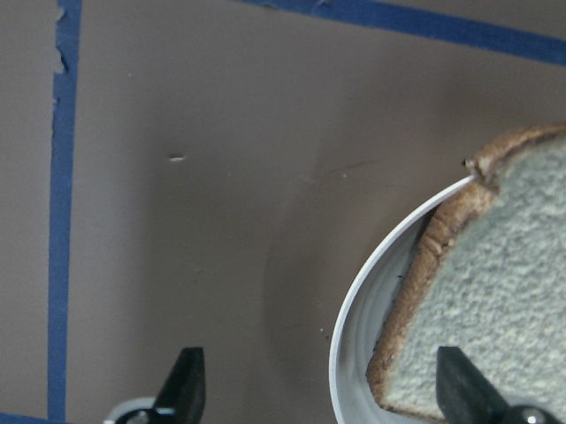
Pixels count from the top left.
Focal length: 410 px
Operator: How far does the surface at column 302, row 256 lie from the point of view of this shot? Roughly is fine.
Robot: It's about 195 millimetres away.
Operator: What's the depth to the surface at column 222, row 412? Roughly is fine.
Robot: Roughly 223 millimetres.
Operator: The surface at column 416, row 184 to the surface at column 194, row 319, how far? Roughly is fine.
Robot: Straight line: 126 millimetres.
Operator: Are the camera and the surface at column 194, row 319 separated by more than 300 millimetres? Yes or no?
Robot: no
